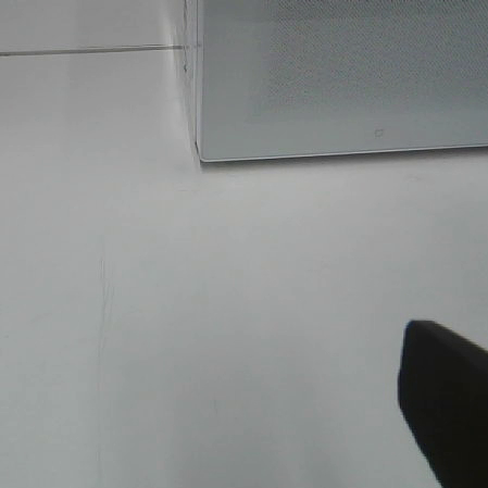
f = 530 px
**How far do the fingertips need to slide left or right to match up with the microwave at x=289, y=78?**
Right: 9.3cm

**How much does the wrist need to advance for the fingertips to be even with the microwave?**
38.4cm

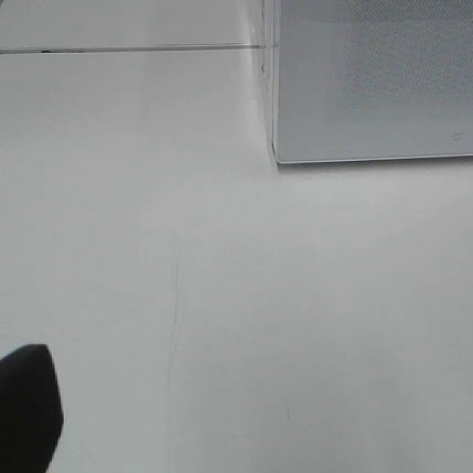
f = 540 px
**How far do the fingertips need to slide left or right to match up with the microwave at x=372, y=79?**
Right: 8.7cm

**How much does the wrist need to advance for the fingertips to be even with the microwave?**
39.8cm

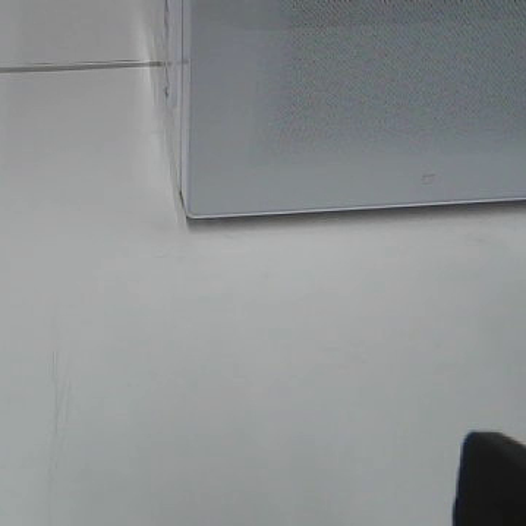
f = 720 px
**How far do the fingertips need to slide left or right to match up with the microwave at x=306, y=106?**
Right: 9.3cm

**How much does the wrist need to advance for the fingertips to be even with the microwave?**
38.3cm

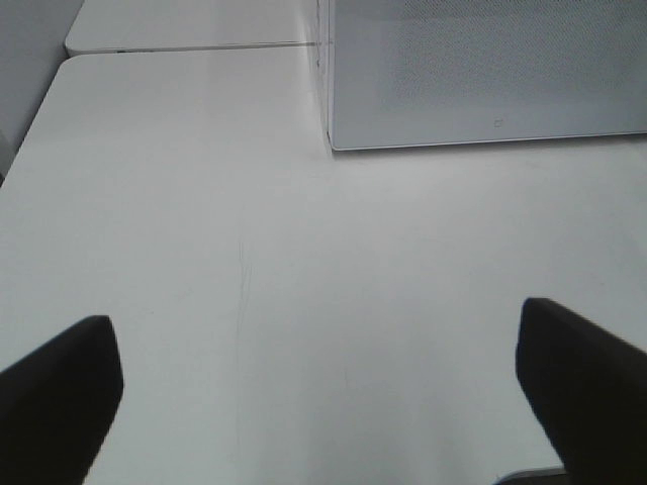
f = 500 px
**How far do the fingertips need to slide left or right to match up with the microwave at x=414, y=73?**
Right: 9.3cm

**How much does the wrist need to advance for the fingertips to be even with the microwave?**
38.4cm

